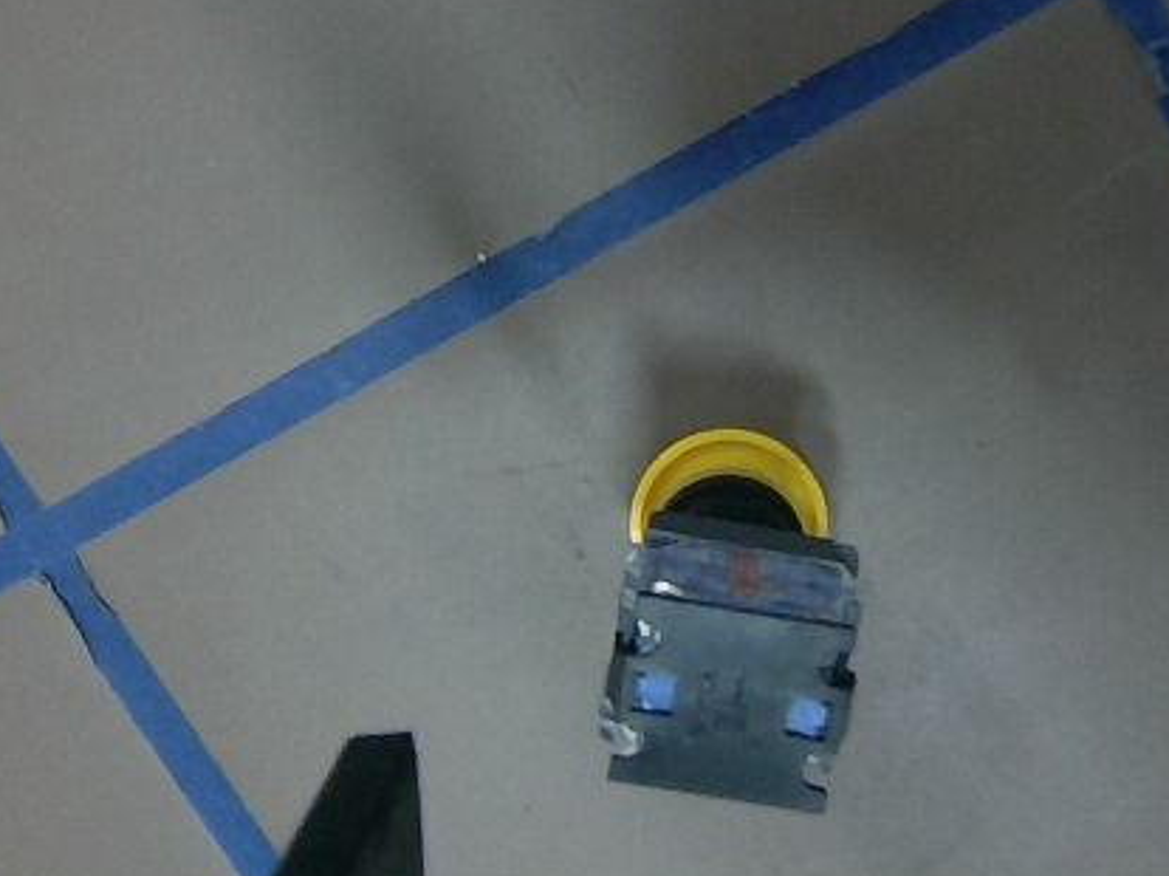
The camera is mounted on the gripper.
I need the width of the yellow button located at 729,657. About 3.6cm, judging by the image.
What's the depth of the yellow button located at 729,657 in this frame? Its depth is about 19.7cm.
